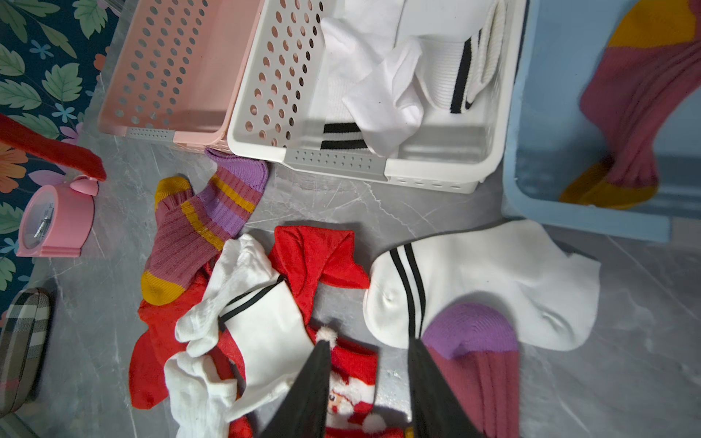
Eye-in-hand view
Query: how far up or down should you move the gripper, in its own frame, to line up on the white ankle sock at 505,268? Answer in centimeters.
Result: Down by 3.4 cm
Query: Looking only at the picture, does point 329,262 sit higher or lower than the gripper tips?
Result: Higher
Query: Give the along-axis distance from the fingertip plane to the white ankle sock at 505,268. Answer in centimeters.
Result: Approximately 9.3 cm
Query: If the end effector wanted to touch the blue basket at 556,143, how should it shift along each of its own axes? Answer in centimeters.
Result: Right by 15.4 cm; up by 4.6 cm; forward by 13.8 cm
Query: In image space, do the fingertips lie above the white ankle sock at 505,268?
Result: No
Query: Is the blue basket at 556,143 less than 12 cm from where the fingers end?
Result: No
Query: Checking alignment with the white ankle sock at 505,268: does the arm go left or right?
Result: Right
